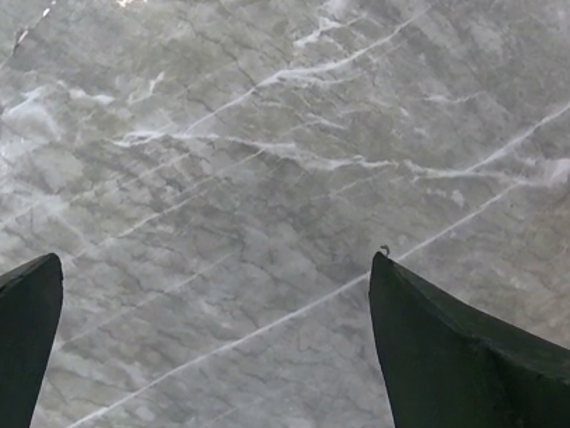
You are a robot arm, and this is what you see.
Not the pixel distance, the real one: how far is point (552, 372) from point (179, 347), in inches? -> 8.3 in
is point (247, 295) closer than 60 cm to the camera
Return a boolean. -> True
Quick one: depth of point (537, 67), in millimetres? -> 271 mm
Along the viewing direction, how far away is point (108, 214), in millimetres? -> 242 mm
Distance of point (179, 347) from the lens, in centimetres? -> 26.5 cm
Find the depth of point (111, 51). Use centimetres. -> 22.6 cm
